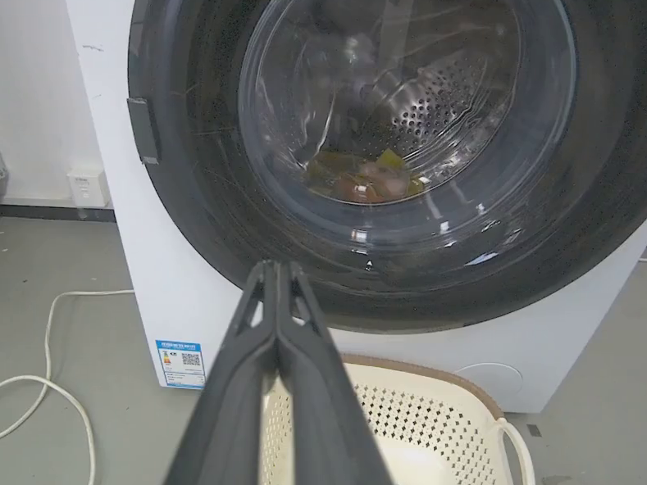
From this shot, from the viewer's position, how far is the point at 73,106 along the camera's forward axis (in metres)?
0.93

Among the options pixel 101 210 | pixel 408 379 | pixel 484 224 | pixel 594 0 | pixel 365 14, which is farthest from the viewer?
pixel 101 210

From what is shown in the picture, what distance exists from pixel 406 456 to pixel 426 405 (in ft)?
0.31

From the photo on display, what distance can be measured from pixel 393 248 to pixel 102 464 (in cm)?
52.4

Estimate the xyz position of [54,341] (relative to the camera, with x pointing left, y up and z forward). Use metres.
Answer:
(0.533, -0.197, 0.736)

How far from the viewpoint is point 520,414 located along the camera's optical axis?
0.69m

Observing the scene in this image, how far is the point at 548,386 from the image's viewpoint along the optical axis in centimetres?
61.5

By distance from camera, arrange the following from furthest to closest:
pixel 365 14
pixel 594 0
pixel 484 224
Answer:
pixel 484 224 > pixel 365 14 > pixel 594 0

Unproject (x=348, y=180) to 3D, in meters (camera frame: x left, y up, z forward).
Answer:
(-0.027, 0.071, 0.474)

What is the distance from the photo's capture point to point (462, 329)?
550 mm

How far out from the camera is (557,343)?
56.4 cm

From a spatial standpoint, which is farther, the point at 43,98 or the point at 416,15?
the point at 43,98

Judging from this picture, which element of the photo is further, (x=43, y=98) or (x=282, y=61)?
(x=43, y=98)

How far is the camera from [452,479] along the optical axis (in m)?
0.57

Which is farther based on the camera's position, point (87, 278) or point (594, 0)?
point (87, 278)

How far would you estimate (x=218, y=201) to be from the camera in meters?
0.41

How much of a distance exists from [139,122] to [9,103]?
861 millimetres

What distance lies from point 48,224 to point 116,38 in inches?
38.03

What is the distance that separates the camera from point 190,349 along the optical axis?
58.3 cm

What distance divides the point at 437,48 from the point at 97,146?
91.5 cm

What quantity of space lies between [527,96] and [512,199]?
10.2 centimetres

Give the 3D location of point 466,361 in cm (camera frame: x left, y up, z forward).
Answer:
(-19.9, -17.0, 58.6)

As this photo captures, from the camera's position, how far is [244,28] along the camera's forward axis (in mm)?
358
